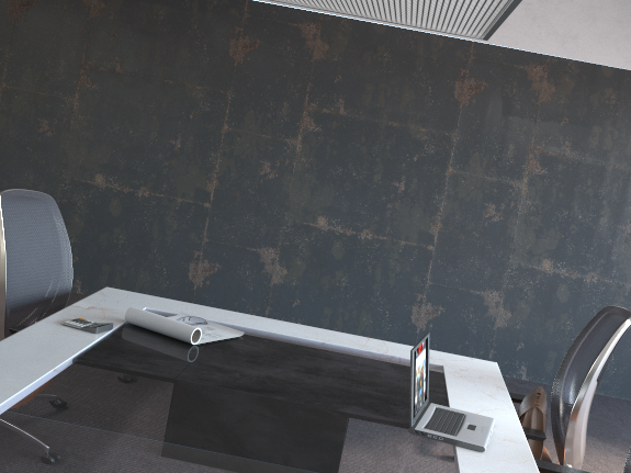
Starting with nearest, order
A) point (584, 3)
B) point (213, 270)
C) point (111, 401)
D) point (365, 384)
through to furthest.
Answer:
point (111, 401) → point (365, 384) → point (584, 3) → point (213, 270)

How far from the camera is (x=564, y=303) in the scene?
7583 mm

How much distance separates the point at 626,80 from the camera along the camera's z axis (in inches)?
290

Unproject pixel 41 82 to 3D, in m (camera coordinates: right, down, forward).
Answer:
(-2.17, -1.22, 7.79)

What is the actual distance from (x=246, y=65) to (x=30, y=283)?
364 cm

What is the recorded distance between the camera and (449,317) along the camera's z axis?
302 inches

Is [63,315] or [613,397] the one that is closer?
[63,315]

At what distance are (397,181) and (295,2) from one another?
110 inches

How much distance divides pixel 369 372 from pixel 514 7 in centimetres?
158

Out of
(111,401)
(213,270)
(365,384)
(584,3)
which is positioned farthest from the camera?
(213,270)

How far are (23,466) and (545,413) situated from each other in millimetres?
2337

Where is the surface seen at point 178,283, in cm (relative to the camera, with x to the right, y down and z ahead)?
(-108, 37, 786)

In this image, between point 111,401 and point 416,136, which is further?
point 416,136

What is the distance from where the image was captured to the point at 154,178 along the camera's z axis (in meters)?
7.78

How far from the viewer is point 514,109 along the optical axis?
24.5 feet

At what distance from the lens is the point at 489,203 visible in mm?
7553

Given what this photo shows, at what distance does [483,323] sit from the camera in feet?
25.1

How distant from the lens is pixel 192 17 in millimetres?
7619

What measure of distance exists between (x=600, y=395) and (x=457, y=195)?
6.33ft

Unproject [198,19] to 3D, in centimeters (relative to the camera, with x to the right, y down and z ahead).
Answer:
(-92, -171, 762)

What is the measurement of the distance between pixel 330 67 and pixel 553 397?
3.87m

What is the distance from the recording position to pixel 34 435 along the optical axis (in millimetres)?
2745

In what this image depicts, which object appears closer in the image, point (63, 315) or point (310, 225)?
point (63, 315)
